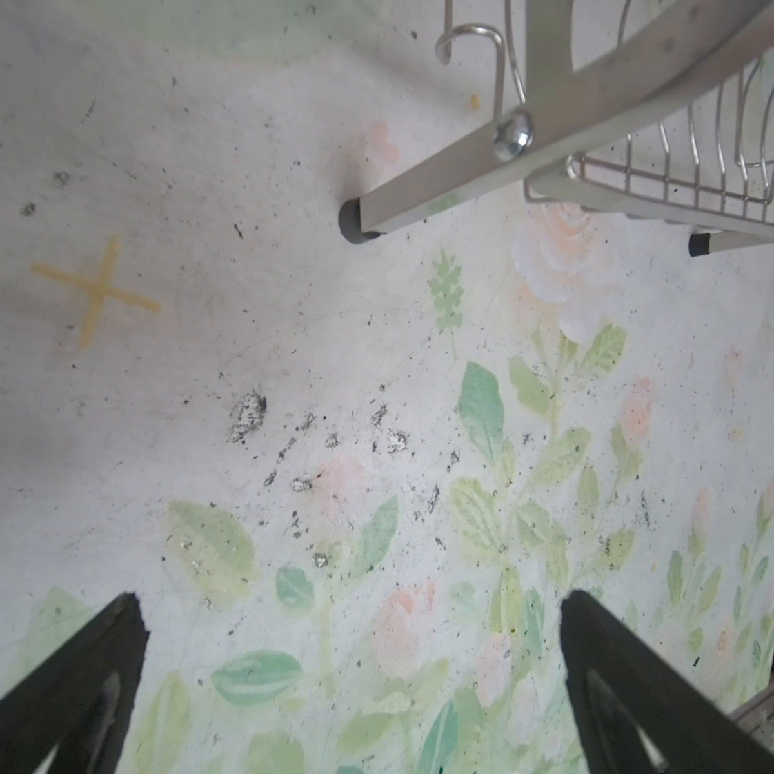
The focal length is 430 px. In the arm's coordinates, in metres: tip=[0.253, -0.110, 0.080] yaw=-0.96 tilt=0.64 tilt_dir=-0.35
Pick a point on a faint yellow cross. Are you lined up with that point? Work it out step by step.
Faint yellow cross: pixel (97, 293)
Going straight down, the gripper lands at: (250, 500)
Gap right in the picture ≈ -0.043 m
Gap up in the picture ≈ 0.069 m
Picture right, in the arm's axes = (cos(yaw), sin(yaw)) = (cos(-0.96), sin(-0.96)) = (0.574, -0.819)
Picture up, in the arm's axes = (-sin(yaw), cos(yaw)) = (0.819, 0.574)
Move = gap right × picture right + gap up × picture up = -0.043 × (0.574, -0.819) + 0.069 × (0.819, 0.574) = (0.032, 0.075) m
New position = tip + move = (0.253, -0.110) + (0.032, 0.075) = (0.285, -0.035) m
Length of the move = √(0.032² + 0.075²) = 0.082 m
Lined up (within 0.02 m)? 0.082 ≥ 0.02, so no
